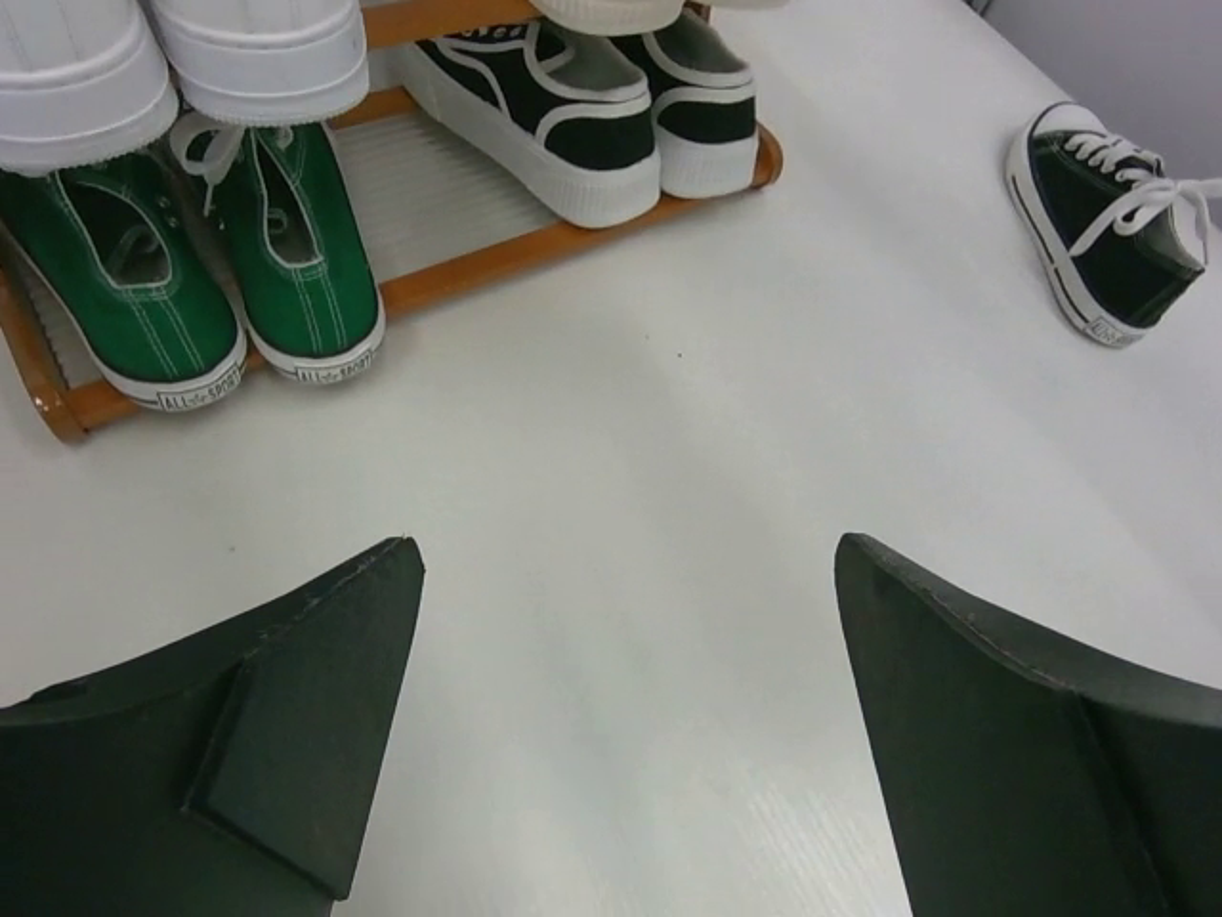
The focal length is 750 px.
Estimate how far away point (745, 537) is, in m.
0.418
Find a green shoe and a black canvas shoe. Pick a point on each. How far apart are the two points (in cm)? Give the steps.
Green shoe: at (96, 230), depth ≈ 34.5 cm
Black canvas shoe: at (1110, 220), depth ≈ 53.7 cm
Gap across the image ≈ 60.6 cm
Depth gap = 53.7 - 34.5 = 19.2 cm
Distance = √(gap across the image² + depth gap²) = √(60.6² + 19.2²) = 63.6 cm
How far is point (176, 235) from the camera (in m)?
0.355
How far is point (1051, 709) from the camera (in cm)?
7.2
